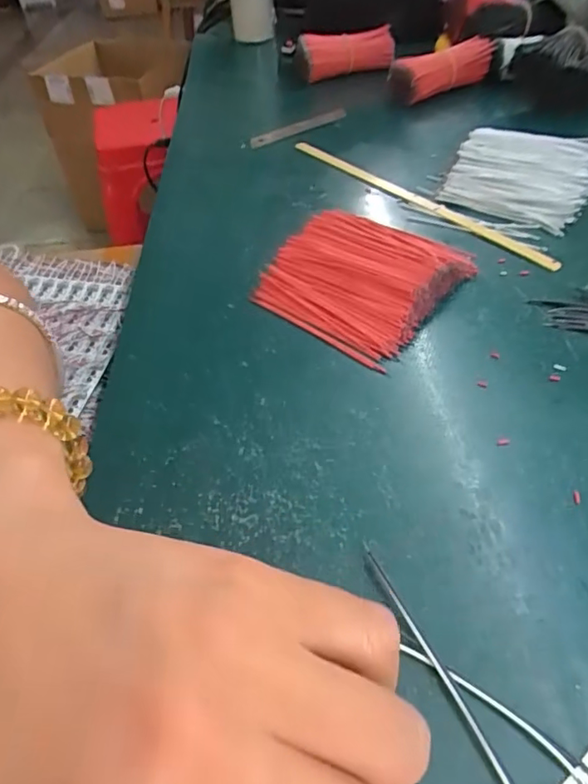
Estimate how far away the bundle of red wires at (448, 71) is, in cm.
48.4
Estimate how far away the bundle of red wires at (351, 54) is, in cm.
53.4
